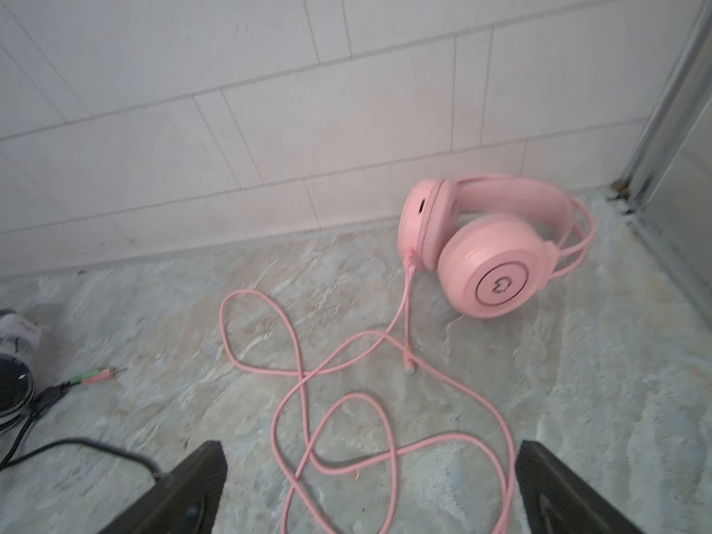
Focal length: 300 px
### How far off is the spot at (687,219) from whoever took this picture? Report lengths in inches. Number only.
13.9

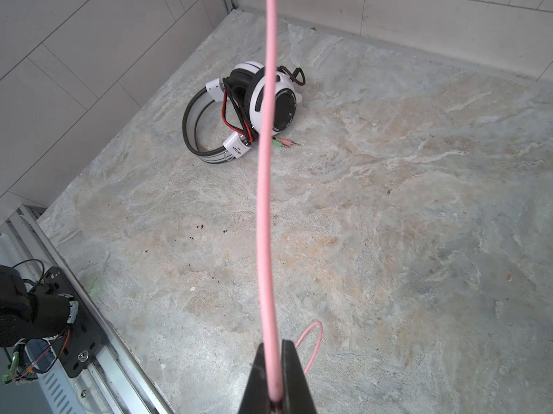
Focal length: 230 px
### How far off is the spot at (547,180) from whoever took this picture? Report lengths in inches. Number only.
12.9

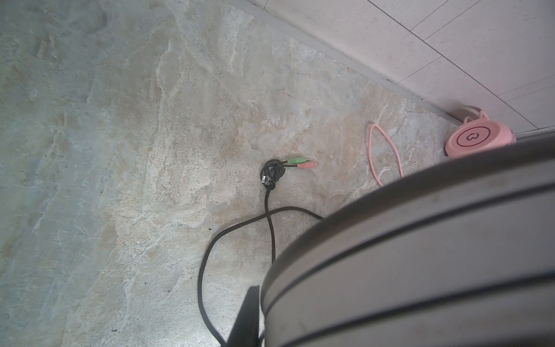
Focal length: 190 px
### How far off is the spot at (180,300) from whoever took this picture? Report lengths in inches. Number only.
9.0

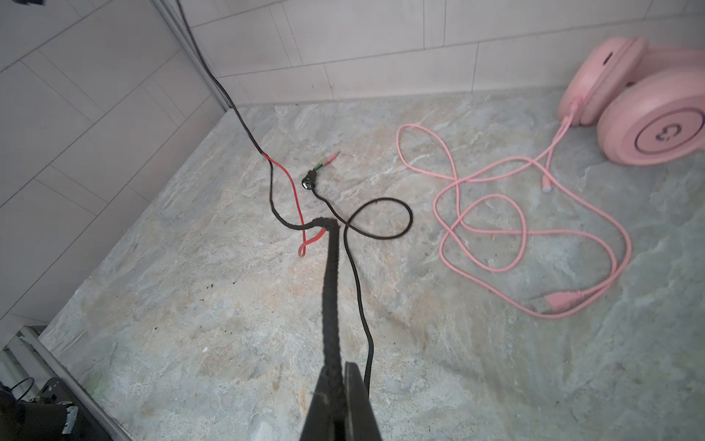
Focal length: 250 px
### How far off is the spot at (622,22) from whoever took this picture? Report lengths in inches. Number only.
14.6

